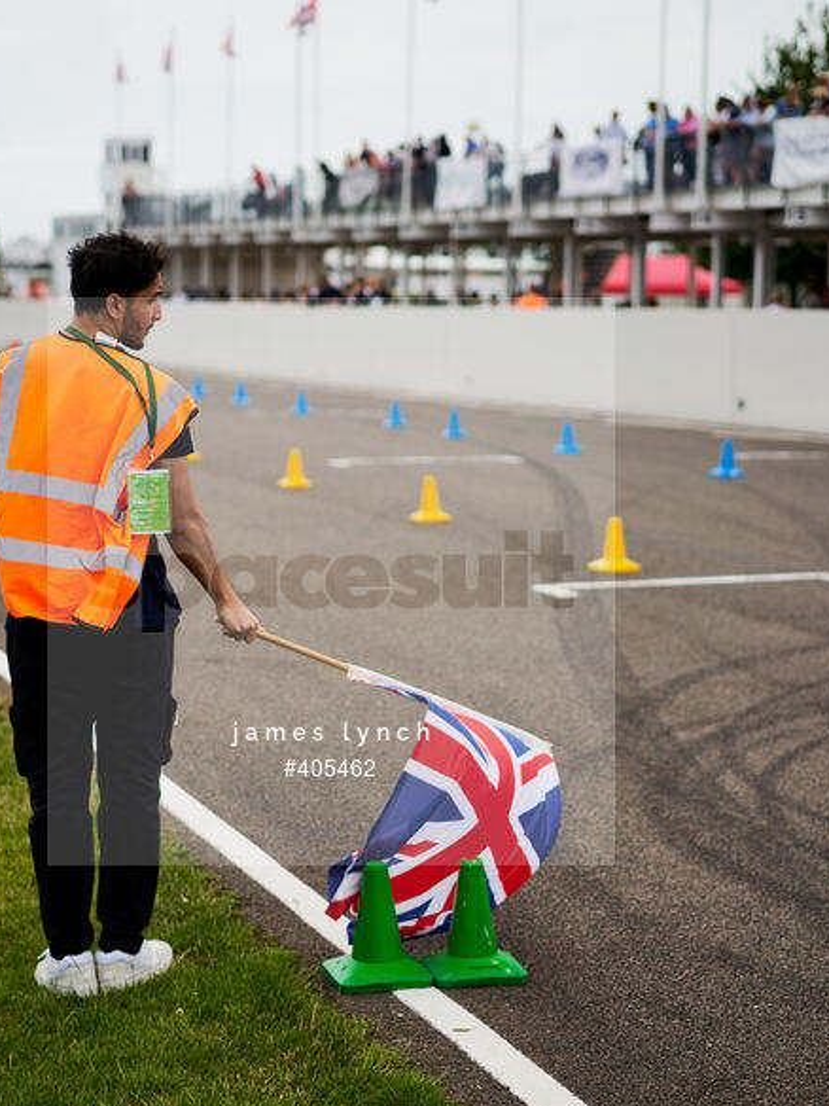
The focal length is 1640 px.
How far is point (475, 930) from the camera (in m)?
4.637
